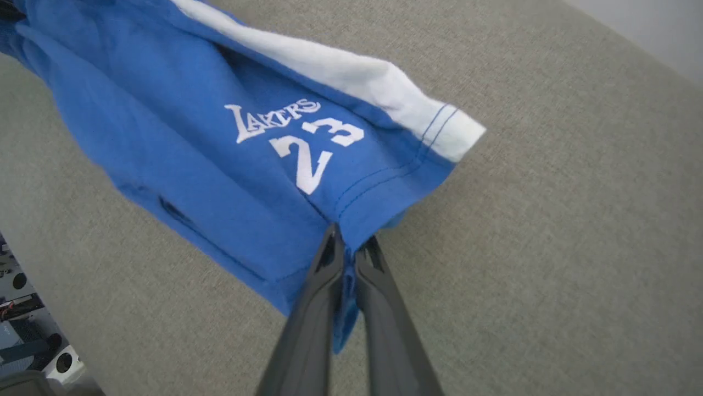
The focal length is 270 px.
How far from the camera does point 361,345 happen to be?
0.490ft

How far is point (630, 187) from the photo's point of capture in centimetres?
17.2

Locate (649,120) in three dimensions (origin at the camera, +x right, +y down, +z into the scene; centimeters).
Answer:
(22.6, -5.7, 19.2)

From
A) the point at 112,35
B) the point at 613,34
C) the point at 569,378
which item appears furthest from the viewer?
the point at 613,34

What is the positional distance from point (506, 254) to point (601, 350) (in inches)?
2.84

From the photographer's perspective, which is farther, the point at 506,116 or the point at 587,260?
the point at 506,116

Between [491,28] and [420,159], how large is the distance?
0.539 ft

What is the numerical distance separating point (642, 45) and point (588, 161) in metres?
0.15

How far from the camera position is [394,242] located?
6.32 inches

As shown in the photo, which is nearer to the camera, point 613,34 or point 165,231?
point 165,231

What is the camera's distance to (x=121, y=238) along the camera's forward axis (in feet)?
0.56

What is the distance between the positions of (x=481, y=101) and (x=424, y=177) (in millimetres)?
99

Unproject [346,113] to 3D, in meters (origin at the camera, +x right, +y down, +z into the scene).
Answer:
(-0.002, -0.045, 0.148)

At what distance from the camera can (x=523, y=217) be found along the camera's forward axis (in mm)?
164

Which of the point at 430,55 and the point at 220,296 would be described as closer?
the point at 220,296

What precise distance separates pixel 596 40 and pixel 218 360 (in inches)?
14.60

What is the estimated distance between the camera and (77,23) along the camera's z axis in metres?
0.18

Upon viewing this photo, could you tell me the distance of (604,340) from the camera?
145 millimetres

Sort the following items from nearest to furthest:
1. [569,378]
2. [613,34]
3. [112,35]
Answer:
[569,378], [112,35], [613,34]

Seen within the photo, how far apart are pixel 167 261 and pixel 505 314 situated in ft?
0.66

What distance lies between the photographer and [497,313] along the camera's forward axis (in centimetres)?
15.0

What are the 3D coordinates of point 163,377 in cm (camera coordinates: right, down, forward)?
(-10.9, 10.6, 15.4)

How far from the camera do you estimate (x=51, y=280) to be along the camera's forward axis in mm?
172
